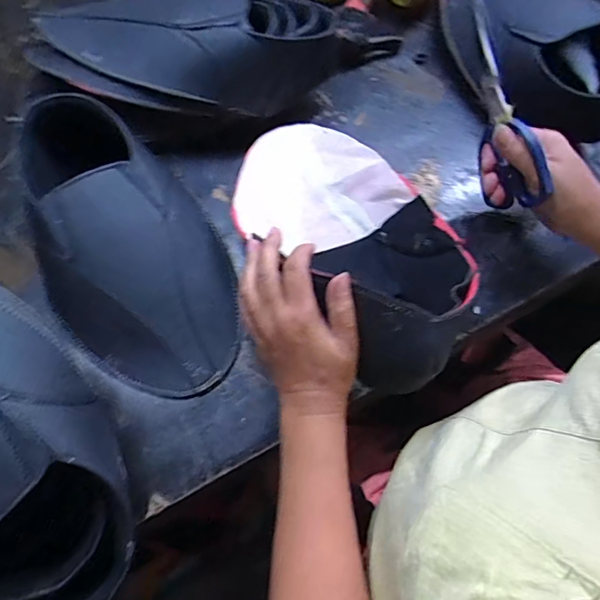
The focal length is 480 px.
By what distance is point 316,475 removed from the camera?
0.368m

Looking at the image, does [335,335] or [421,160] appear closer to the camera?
[335,335]

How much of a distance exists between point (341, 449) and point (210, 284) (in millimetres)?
197

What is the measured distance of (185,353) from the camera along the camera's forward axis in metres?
0.440

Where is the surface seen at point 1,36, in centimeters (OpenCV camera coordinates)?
(-39.0, -34.4, 62.9)

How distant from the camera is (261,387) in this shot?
0.443m

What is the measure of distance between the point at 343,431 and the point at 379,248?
7.53 inches

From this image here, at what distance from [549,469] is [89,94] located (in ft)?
1.638

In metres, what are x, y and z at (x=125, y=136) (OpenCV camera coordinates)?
(-0.166, -0.155, 0.459)

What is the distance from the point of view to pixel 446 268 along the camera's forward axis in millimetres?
440

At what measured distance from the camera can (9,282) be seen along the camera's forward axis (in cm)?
47.5

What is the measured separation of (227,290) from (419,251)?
18.8 centimetres

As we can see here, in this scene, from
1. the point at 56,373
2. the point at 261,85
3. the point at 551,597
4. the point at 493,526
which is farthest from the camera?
the point at 261,85

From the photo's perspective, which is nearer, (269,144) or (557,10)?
(269,144)

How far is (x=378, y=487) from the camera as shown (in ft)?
1.648

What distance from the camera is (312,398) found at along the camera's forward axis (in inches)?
15.27

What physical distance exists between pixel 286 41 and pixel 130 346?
1.078 ft

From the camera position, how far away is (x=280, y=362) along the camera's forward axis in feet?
1.313

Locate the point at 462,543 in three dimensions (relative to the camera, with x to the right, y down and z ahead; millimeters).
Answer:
(78, 117, 233)

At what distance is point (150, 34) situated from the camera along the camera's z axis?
0.466 m

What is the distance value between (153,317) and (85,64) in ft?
0.857

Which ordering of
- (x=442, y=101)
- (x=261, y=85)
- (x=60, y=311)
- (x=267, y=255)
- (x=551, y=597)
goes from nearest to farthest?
(x=551, y=597)
(x=267, y=255)
(x=60, y=311)
(x=261, y=85)
(x=442, y=101)

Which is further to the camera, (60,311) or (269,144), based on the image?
(269,144)
